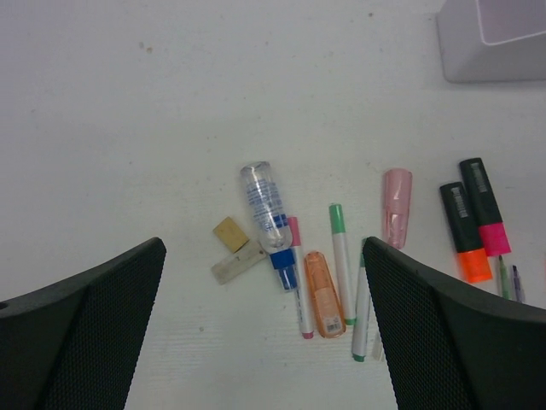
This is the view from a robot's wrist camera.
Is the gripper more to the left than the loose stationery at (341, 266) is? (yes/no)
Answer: Yes.
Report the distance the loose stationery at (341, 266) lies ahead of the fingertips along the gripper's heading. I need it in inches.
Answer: 4.0
